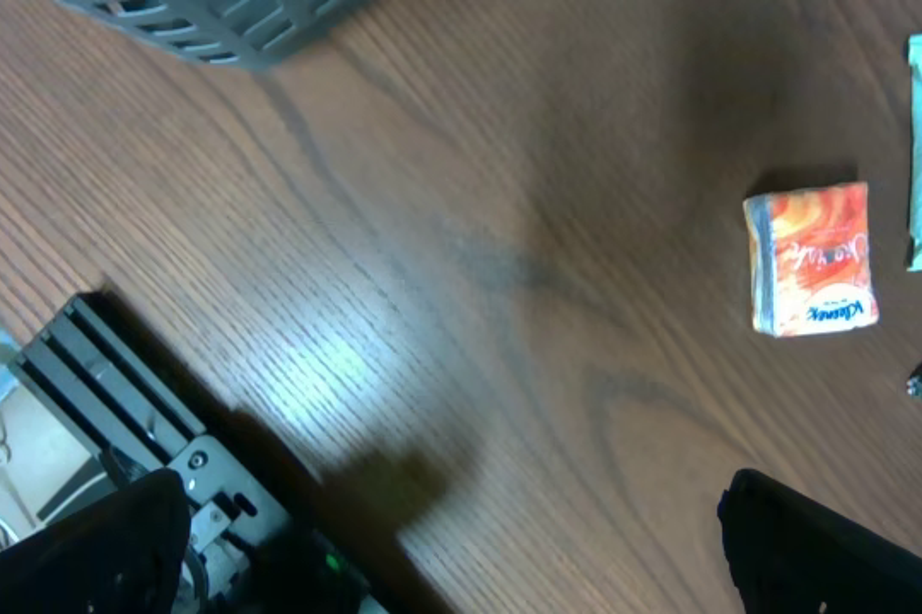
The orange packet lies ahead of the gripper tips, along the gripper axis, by 19.0 cm.
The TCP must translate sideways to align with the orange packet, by 17.6 cm right.
